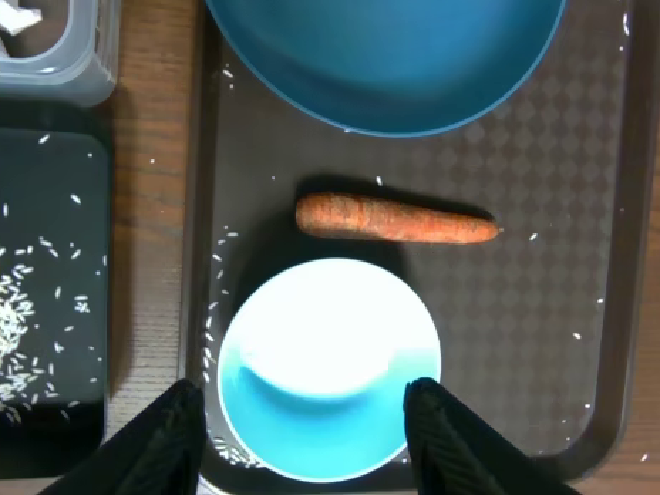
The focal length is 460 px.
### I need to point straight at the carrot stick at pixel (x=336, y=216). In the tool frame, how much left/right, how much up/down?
Go 20 millimetres right and 30 millimetres down.

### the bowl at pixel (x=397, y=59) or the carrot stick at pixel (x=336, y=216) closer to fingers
The carrot stick sits closer.

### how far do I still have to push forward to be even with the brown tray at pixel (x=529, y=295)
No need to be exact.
That'd be 191 millimetres.

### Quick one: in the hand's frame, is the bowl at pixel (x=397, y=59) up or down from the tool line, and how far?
It's 47 millimetres up in the gripper's frame.

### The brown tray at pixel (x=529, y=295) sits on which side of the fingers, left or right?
That's right.

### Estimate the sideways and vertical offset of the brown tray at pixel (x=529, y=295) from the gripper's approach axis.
Shift 154 millimetres right and 97 millimetres down.

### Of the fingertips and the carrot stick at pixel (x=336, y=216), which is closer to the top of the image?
The carrot stick at pixel (x=336, y=216) is nearer the top of the image than the fingertips.

